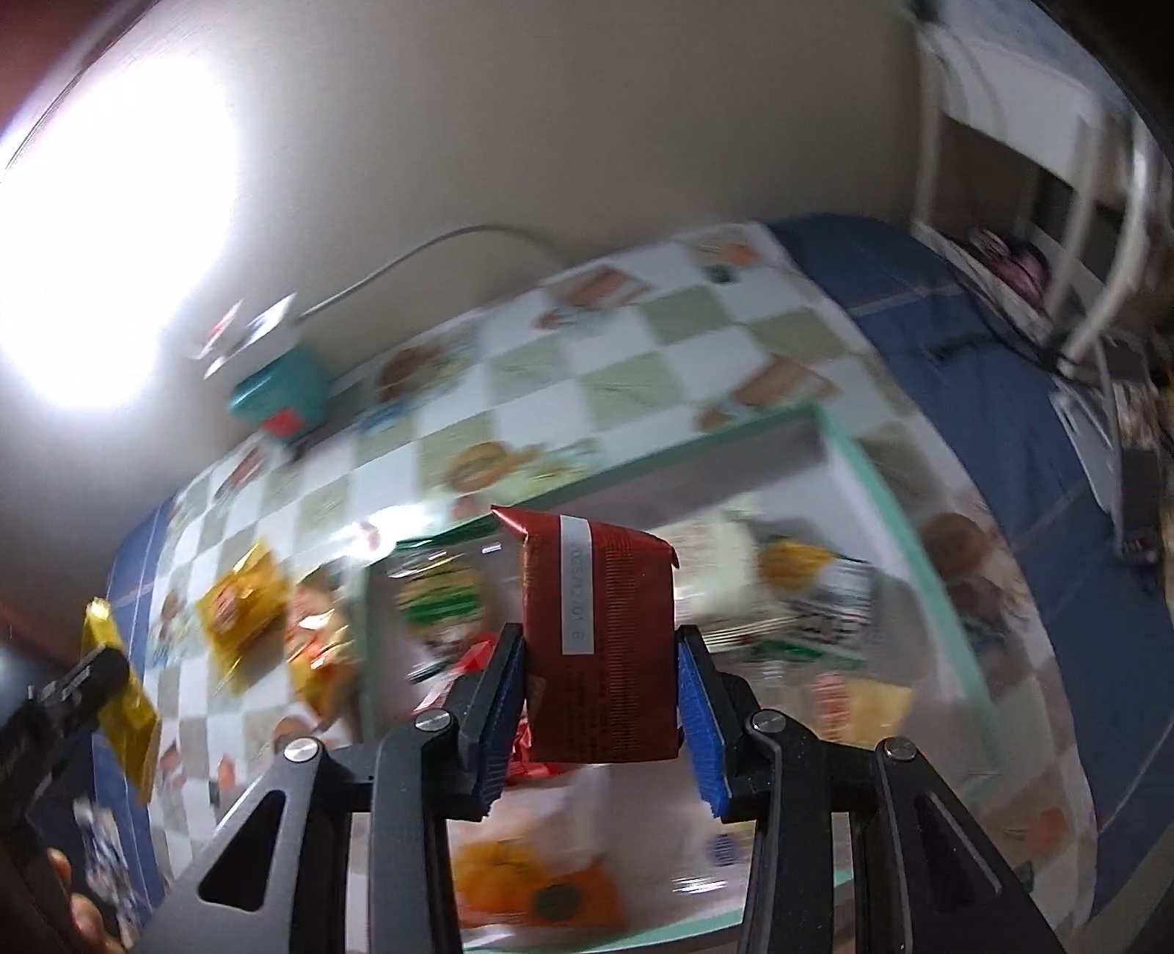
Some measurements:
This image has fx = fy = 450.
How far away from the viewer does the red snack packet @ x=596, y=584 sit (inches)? 4.5 inches.
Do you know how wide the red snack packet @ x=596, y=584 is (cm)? 3.7 centimetres.
